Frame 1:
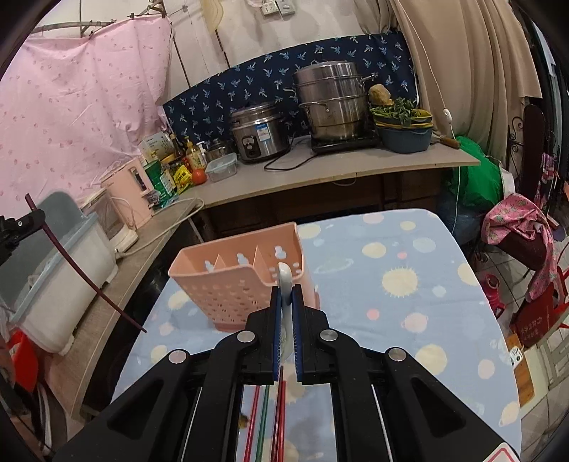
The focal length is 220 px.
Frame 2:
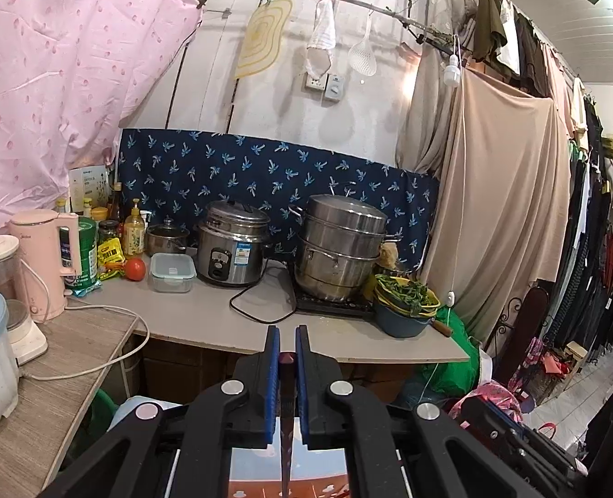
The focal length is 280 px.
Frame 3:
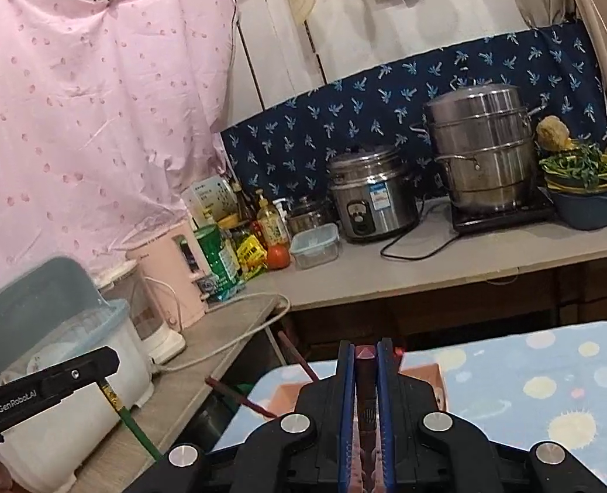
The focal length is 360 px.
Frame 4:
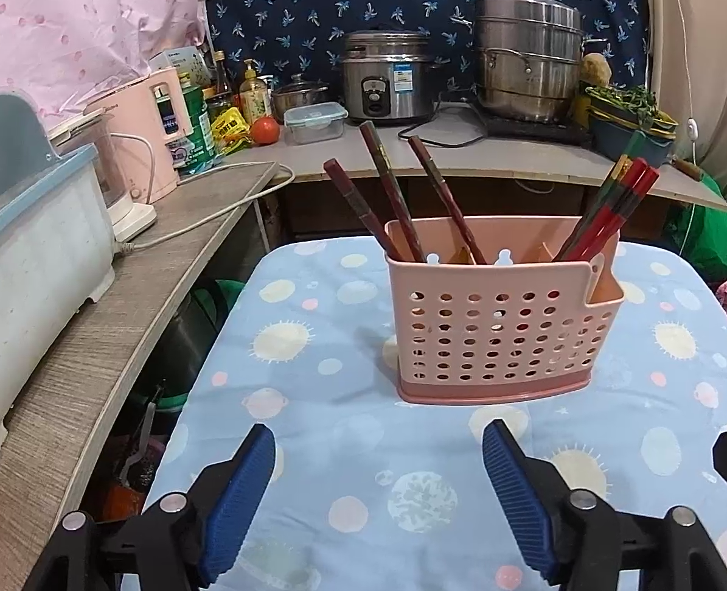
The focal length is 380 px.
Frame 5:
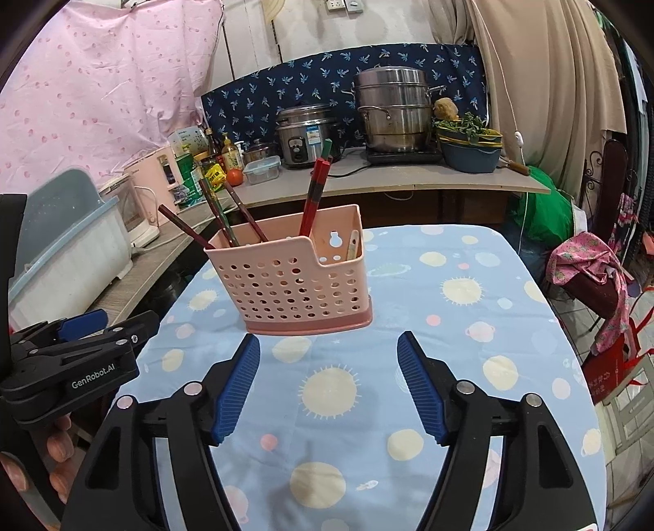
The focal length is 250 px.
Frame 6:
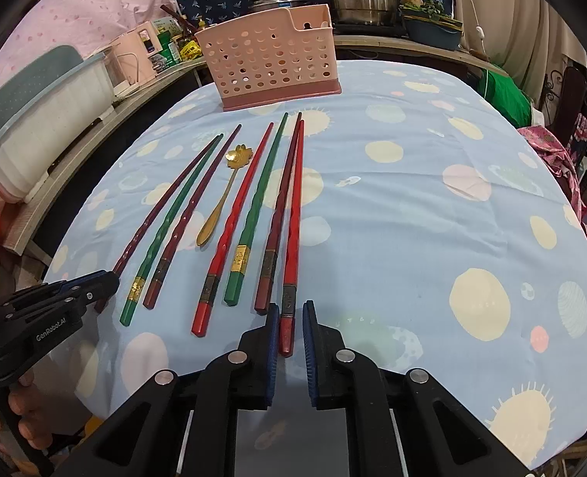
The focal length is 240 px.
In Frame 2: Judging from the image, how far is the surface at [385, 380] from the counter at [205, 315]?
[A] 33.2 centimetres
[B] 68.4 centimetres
[B] 68.4 centimetres
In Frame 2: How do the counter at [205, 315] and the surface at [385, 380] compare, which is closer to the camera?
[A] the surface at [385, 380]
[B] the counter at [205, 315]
[B] the counter at [205, 315]
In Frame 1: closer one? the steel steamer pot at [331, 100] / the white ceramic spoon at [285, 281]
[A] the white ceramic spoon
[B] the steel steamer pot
[A] the white ceramic spoon
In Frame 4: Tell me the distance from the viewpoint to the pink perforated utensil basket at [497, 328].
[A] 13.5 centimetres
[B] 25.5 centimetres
[B] 25.5 centimetres
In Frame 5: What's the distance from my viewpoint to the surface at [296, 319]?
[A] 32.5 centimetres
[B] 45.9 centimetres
[A] 32.5 centimetres
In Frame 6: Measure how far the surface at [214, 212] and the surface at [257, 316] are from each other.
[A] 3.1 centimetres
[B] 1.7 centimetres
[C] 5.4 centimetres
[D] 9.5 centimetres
[D] 9.5 centimetres
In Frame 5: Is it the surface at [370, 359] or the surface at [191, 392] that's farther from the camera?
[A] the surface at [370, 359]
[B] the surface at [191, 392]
[A] the surface at [370, 359]
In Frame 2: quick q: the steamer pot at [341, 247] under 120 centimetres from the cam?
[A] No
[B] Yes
[B] Yes
